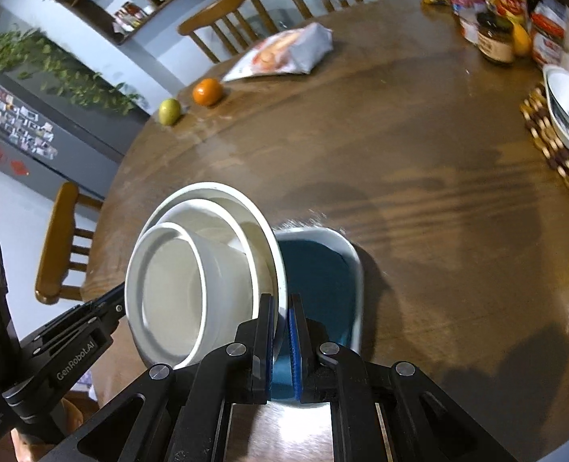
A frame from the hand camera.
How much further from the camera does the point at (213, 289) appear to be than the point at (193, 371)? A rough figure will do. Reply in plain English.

The camera's distance to the point at (213, 289) is greater than its distance to the point at (193, 371) by 2 inches.

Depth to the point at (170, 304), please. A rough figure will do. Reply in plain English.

Measured from the camera, the point at (170, 304) is 6 inches away.

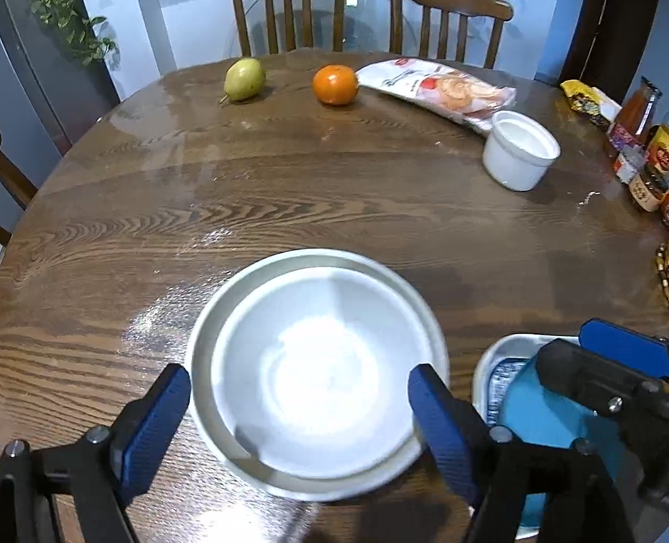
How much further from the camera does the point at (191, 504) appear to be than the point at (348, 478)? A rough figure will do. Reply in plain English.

The camera's distance to the point at (191, 504) is greater than its distance to the point at (348, 478) by 1 inch.

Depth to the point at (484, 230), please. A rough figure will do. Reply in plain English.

Measured from the camera, the point at (484, 230) is 11 inches away.

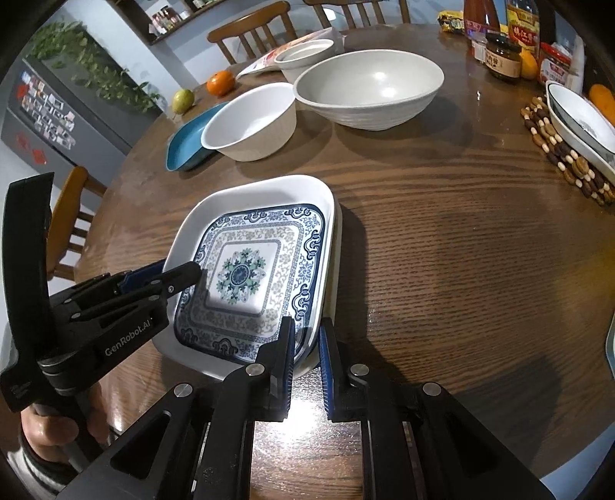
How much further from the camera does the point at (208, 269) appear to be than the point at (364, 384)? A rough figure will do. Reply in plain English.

The camera's distance to the point at (208, 269) is greater than its distance to the point at (364, 384) by 4 inches.

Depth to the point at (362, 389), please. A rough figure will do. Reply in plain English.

Measured from the camera, the point at (362, 389) is 3 inches away.

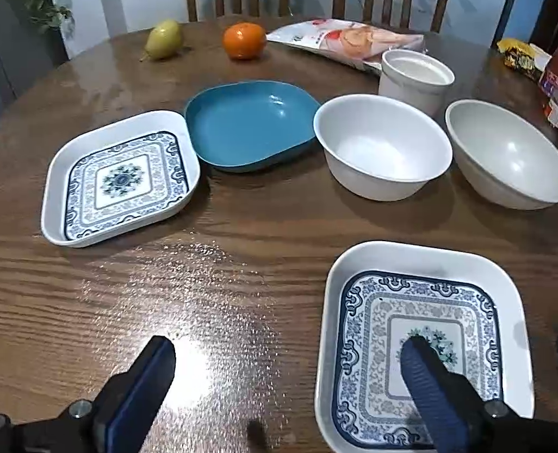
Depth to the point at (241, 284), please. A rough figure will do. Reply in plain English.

Measured from the camera, the point at (241, 284) is 9 inches away.

